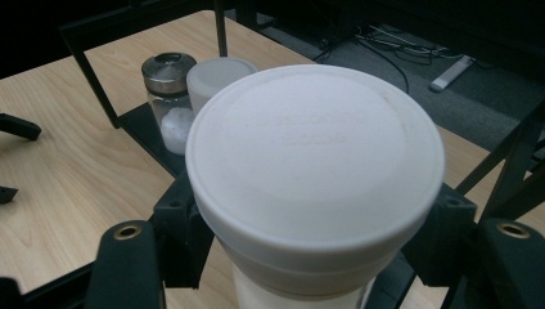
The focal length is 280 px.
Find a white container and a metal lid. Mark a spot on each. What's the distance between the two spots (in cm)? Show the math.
White container: at (315, 156), depth ≈ 6.0 cm
Metal lid: at (167, 67), depth ≈ 26.9 cm
Difference in the image plane ≈ 13.9 cm
Depth difference = 26.9 - 6.0 = 20.9 cm
Straight-line distance = √(difference in the image plane² + depth difference²) = √(13.9² + 20.9²) = 25.1 cm
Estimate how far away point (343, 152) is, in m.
0.061
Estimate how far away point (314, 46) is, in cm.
195.7
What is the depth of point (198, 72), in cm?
21.3
